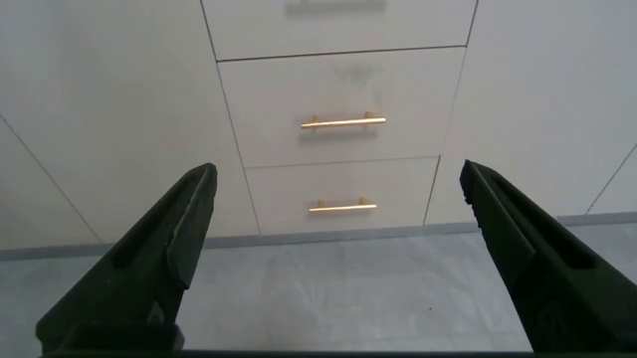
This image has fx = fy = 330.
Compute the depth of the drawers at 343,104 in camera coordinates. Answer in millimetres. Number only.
594

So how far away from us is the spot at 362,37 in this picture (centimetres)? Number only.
51.3

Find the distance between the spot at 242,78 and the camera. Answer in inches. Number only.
21.5

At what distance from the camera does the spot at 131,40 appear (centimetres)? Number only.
49.3

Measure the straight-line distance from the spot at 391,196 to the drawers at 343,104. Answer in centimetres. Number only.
28.3

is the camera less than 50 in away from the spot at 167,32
yes

